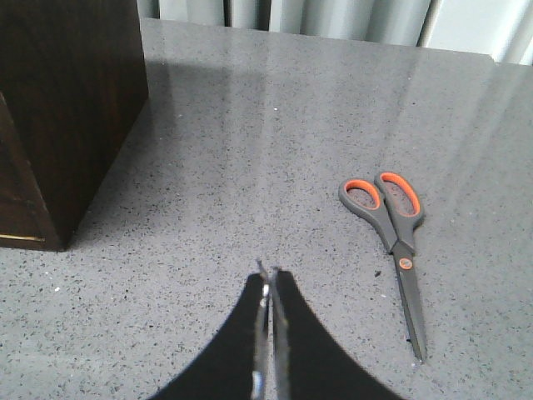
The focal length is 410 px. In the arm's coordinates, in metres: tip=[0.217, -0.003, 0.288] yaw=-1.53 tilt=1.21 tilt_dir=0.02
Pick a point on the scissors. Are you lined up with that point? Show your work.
Scissors: at (399, 245)
Where the gripper would land, going straight down: below the image
Error right in the image ≈ 0.123 m
Error up in the image ≈ 0.168 m
Image right, in the arm's axes = (cos(yaw), sin(yaw)) = (cos(-1.53), sin(-1.53)) = (0.041, -0.999)
Image up, in the arm's axes = (-sin(yaw), cos(yaw)) = (0.999, 0.041)
Move = error right * image right + error up * image up = 0.123 * (0.041, -0.999) + 0.168 * (0.999, 0.041) = (0.173, -0.116) m
Target = tip + move = (0.217, -0.003) + (0.173, -0.116) = (0.390, -0.119) m
Distance to move = sqrt(0.173^2 + (-0.116)^2) = 0.208 m
Lined up (within 0.02 m)? 0.208 >= 0.02, so no
